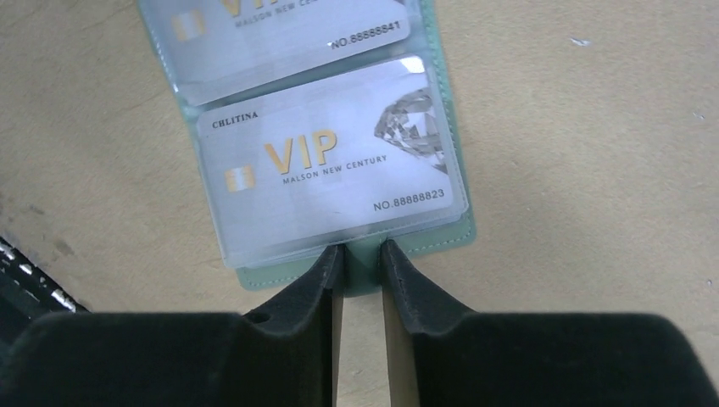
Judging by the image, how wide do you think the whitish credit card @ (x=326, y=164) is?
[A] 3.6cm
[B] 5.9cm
[B]
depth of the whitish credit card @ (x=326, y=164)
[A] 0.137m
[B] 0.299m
[A]
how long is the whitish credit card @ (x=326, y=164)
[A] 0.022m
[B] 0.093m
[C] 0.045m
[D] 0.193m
[B]
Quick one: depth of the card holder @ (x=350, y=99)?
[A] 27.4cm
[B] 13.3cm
[B]
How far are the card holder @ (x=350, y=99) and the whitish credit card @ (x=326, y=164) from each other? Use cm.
2.5cm
